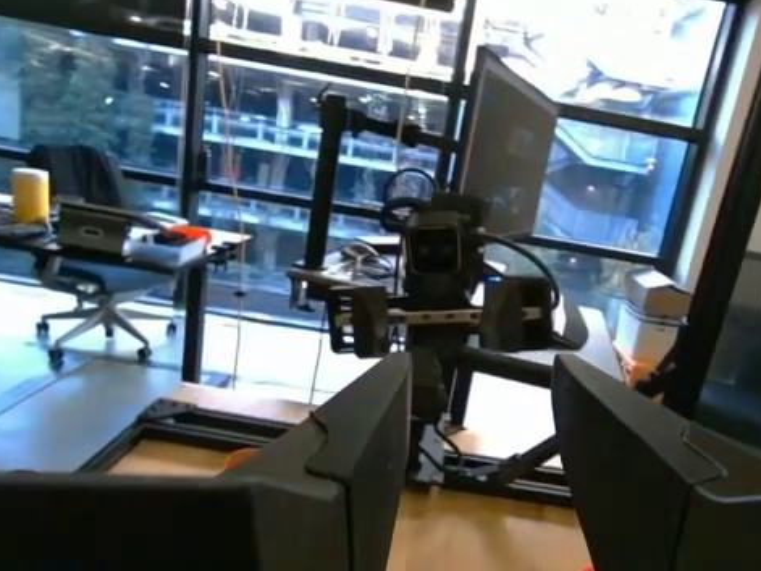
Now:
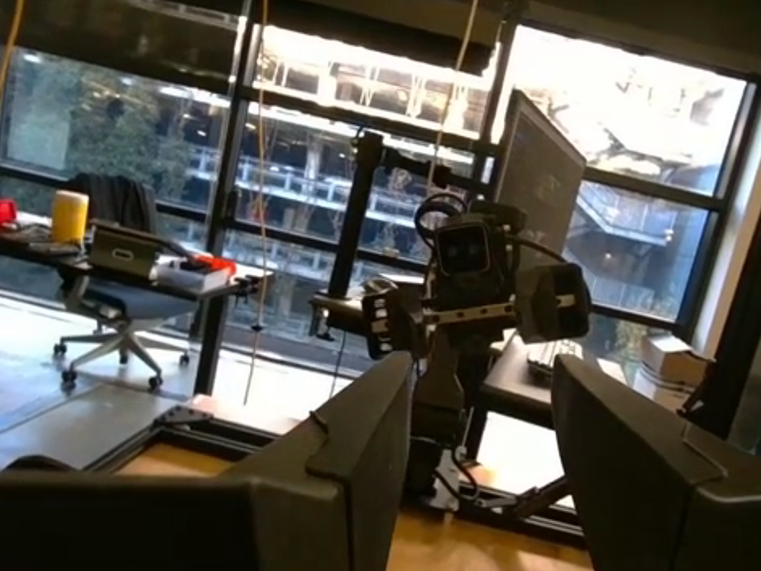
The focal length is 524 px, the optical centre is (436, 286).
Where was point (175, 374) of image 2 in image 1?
[163, 344]
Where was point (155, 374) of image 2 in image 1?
[143, 345]
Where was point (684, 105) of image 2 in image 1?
[664, 26]
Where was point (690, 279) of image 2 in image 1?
[671, 211]
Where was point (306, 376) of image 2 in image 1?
[295, 333]
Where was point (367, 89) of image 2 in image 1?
[334, 28]
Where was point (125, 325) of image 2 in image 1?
[105, 300]
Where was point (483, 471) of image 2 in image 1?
[468, 436]
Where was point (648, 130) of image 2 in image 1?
[627, 56]
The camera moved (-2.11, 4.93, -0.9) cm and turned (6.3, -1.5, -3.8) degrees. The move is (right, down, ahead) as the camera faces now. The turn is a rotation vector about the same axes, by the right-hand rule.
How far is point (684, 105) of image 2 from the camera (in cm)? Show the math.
In image 1: (664, 26)
Lens distortion: small
Without the rotation = (664, 26) rotated by (-6.3, 1.5, 3.8) degrees = (684, 107)
Parallax in y = 107 - 105 = 2 px, too small to triangulate
Estimated depth: about 343.8 cm
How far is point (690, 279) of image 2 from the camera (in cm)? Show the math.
In image 1: (671, 211)
Lens distortion: small
Without the rotation = (671, 211) rotated by (-6.3, 1.5, 3.8) degrees = (688, 285)
Parallax in y = 285 - 279 = 6 px, too small to triangulate
Estimated depth: about 356.2 cm
